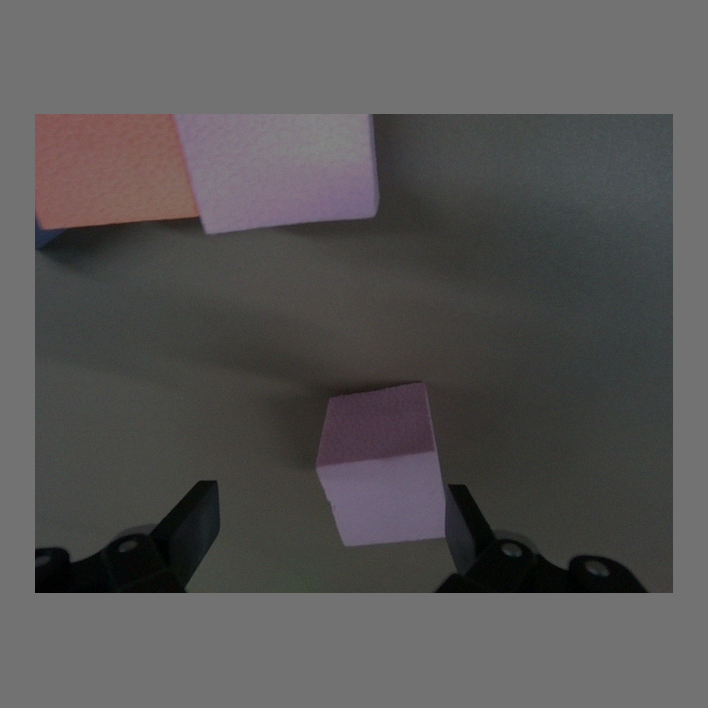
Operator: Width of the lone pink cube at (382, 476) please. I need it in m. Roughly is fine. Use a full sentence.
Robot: The true width of the lone pink cube at (382, 476) is 0.06 metres.
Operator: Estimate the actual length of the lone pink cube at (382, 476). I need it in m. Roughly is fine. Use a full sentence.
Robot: The real-world length of the lone pink cube at (382, 476) comes to approximately 0.08 metres.
